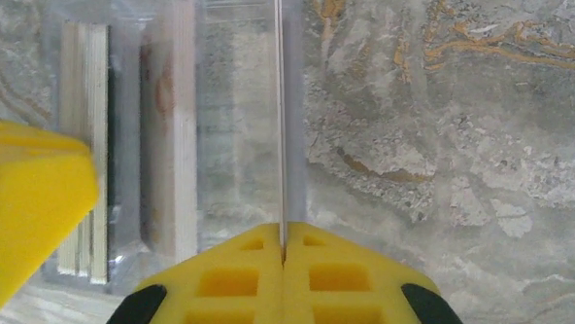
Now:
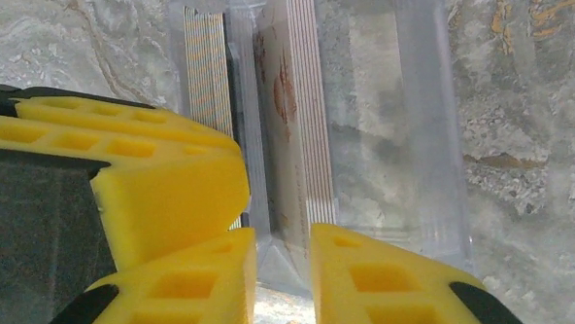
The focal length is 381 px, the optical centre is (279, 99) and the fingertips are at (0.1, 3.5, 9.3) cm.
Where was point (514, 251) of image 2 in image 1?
[408, 254]
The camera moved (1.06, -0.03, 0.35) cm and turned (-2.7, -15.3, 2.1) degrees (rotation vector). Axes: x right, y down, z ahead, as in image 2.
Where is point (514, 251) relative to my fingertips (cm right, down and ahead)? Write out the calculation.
In image 1: (408, 254)
Lens distortion: small
With the camera's turn undone = (408, 254) rotated by (2.7, 15.3, -2.1) degrees = (538, 246)
Parallax in x = 538 - 514 = 24 px
Pixels from centre = 538 - 279 = 259 px
Depth = (focal length * move right - pixels from centre * move ahead) / parallax = (381 * 1.06 - 259 * 0.35) / 24 = (403.86 - 90.65) / 24 = 313.21 / 24 = 13.1 cm
Right of the camera = (x - centre x) * depth / focal length = (514 - 279) * 13.1 / 381 = 8.1 cm
Down from the camera = (y - centre y) * depth / focal length = (251 - 99) * 13.1 / 381 = 5.2 cm
Offset = (right, down, depth) - fingertips = (8.1, 5.2, 13.1) - (0.1, 3.5, 9.3) = (8.0, 1.7, 3.8) cm
If I closed now, would that point be between the fingertips? no
